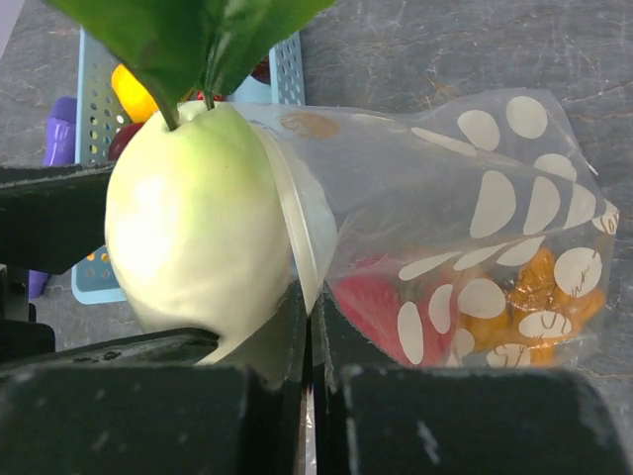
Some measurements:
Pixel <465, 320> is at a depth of 306mm.
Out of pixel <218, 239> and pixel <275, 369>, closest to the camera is pixel <275, 369>.
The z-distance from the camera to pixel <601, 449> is 30mm.
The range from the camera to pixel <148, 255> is 108mm.
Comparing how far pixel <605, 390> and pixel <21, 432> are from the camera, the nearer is pixel <21, 432>.
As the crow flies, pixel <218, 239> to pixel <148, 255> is 18mm.
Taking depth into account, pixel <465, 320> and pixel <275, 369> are 261mm apart.
